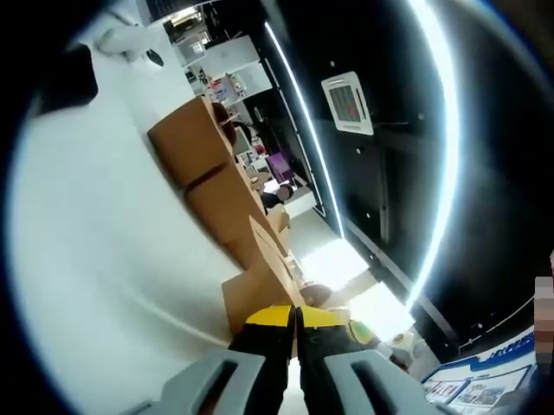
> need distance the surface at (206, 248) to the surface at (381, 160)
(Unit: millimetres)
I'd say 2992 mm.
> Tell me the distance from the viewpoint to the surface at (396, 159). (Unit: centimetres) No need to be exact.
It's roughly 221 cm from the lens.
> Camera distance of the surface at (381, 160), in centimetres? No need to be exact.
255 cm from the camera.
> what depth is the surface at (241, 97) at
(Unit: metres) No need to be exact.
It's about 3.07 m away.
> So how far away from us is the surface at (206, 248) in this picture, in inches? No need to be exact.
Maybe 8 in.
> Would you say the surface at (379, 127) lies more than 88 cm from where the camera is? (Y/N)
Y
